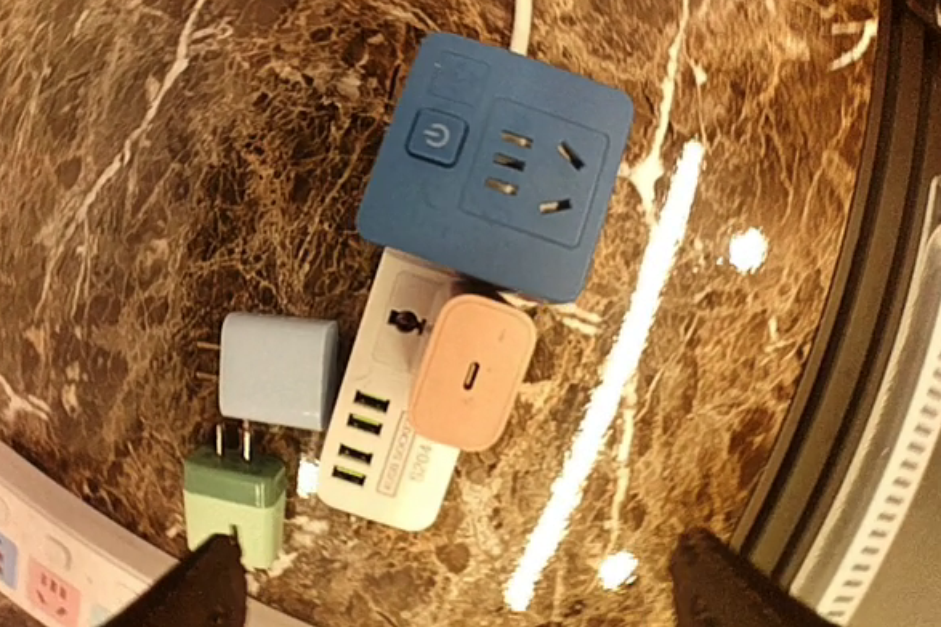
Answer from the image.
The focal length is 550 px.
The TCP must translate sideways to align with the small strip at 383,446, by 2.8cm to the left.
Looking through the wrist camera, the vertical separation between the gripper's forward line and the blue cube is 5.8cm up.
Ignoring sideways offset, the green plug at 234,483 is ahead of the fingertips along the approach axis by 8.5cm.
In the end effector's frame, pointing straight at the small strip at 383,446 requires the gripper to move down.
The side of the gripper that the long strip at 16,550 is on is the left.
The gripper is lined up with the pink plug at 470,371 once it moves 0.2cm to the right and 0.4cm up.
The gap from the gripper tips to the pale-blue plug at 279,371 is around 12.7cm.
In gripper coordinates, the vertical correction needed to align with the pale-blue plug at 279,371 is 2.5cm down.
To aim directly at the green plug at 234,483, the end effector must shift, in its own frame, down.
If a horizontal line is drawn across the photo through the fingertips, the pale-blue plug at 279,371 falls above it.
